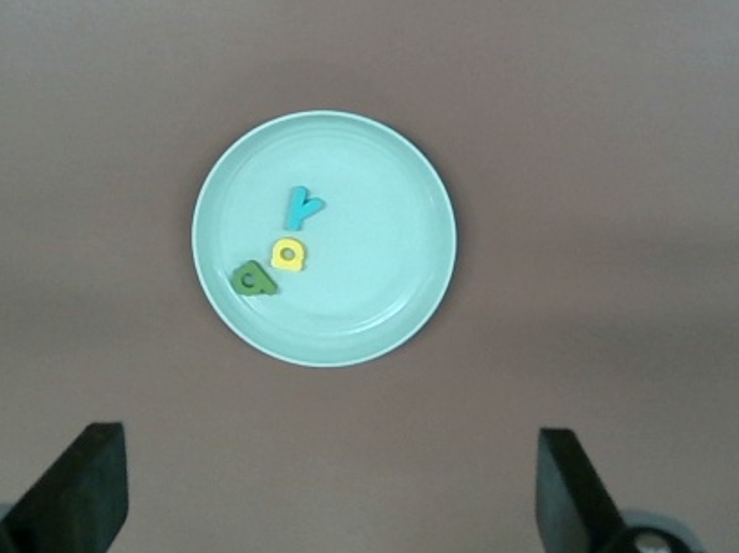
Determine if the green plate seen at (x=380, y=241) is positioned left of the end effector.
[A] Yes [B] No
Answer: B
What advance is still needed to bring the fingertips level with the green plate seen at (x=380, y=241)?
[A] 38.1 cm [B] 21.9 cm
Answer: A
